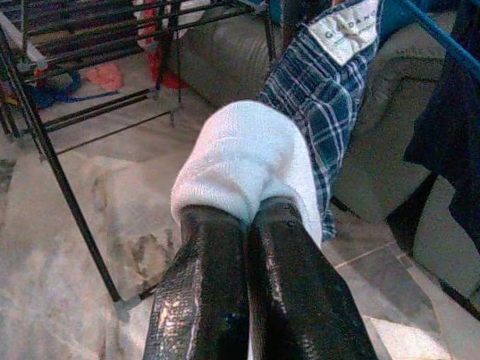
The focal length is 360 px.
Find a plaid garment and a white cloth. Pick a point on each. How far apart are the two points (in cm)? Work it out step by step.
Plaid garment: pixel (315, 89), depth ~ 28.1 cm
White cloth: pixel (248, 159), depth ~ 9.0 cm
Offset in the image plane ~ 9.8 cm
Depth offset = 28.1 - 9.0 = 19.1 cm
Total distance = sqrt(offset in the image plane**2 + depth offset**2) = sqrt(9.8**2 + 19.1**2) = 21.5 cm
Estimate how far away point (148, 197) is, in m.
1.028
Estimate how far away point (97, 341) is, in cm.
74.8
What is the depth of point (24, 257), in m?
0.885
